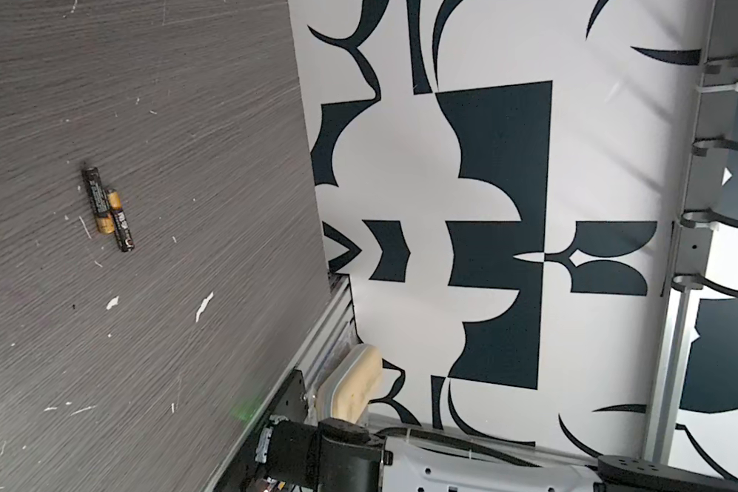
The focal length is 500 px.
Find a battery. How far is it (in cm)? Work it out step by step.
Position in the image: (112, 196)
Endpoints: (109, 190), (128, 250)
Size in the image = sqrt((128 - 109)^2 + (250 - 190)^2) = 63 px
Physical size: about 4.3 cm
Distance from the camera = focal length * physical size / size in the image = 500 * 4.3 / 63 = 34.1 cm
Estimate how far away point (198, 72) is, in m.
0.447
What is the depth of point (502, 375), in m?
0.773
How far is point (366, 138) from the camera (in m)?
0.699
